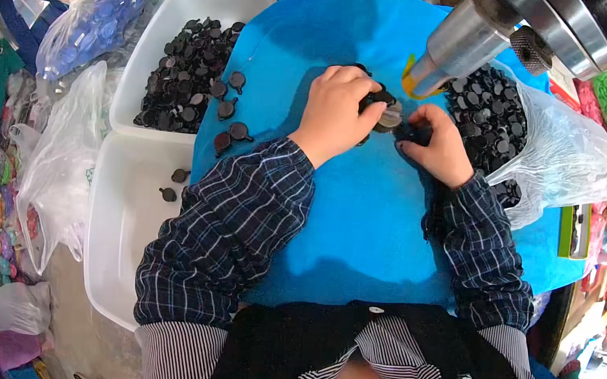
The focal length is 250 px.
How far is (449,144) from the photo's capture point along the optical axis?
26.4 cm

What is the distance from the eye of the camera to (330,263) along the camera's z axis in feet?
0.983

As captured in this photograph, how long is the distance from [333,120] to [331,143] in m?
0.025

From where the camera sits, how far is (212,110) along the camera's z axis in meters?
0.323

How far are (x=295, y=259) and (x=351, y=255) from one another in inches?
2.87

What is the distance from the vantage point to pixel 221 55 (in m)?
0.407

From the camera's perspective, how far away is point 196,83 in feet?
1.237

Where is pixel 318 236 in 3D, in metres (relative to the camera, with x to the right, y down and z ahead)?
(0.018, 0.060, 0.303)

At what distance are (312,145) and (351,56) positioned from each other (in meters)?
0.180

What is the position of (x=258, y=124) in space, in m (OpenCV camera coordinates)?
(-0.062, -0.088, 0.324)

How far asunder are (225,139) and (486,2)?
31.9 cm

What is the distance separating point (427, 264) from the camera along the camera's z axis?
30.5 centimetres

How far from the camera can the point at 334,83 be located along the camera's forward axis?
26.6 centimetres

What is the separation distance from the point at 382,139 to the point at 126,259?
52.6 centimetres

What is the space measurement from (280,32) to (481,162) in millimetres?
378

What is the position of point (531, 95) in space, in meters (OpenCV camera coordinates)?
(0.407, -0.169, 0.269)

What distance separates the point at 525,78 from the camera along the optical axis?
35.7 centimetres

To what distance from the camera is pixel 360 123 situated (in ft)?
0.851
